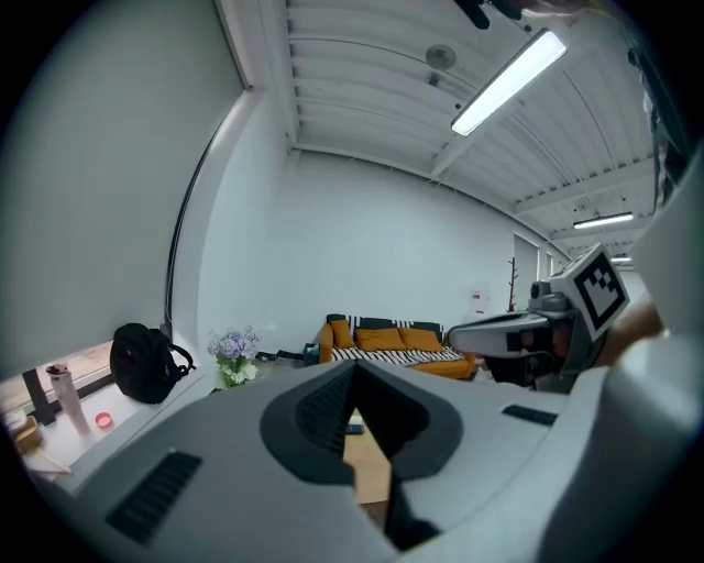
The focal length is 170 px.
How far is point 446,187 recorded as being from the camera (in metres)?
2.121

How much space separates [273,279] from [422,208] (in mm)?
2130

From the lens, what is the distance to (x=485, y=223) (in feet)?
7.307

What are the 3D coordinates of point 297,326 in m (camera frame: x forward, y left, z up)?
(1.873, 0.643, -0.542)

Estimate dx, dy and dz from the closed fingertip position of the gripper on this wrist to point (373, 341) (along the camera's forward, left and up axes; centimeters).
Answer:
(155.1, -21.6, -58.5)

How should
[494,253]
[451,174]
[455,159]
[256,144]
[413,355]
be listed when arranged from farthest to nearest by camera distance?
[494,253] > [451,174] > [455,159] > [413,355] > [256,144]

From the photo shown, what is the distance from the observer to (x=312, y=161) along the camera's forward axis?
73.23 inches

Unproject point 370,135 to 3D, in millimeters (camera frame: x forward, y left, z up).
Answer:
(1660, -225, 1787)

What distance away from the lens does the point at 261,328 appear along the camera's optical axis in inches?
69.87

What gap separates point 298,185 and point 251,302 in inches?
58.53

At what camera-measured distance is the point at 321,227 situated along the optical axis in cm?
188.4

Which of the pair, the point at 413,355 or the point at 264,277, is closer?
the point at 413,355

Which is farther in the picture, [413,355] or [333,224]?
[333,224]

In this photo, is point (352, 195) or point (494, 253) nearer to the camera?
point (352, 195)

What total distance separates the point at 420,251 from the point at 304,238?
146.9cm

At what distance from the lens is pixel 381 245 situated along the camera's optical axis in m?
1.983

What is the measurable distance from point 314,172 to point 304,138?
0.500 meters

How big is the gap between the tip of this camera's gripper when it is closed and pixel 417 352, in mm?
1787

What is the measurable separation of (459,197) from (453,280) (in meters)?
1.317

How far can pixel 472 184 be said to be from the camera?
205.9cm

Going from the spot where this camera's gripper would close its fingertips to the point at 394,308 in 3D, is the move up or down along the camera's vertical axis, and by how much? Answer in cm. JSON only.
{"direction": "down", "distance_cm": 29.9}

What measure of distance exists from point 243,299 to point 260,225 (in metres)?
0.743

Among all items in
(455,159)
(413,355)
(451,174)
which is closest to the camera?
(413,355)

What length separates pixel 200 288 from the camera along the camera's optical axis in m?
0.805

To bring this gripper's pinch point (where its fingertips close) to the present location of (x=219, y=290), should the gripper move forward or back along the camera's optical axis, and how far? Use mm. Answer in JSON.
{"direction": "forward", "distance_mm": 894}

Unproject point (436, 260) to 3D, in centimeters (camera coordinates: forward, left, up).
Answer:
(208.7, -113.4, 27.4)

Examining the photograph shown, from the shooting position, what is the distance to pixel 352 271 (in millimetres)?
1945
